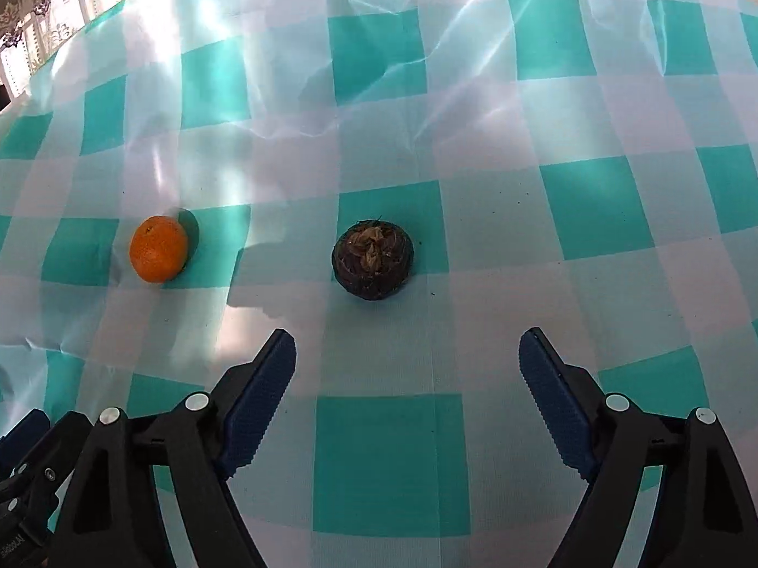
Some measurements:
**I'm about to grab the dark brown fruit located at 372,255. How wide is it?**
0.036 m

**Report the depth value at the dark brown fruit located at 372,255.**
0.138 m

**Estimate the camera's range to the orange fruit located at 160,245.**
0.152 m

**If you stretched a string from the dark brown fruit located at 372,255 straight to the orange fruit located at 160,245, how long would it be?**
0.125 m

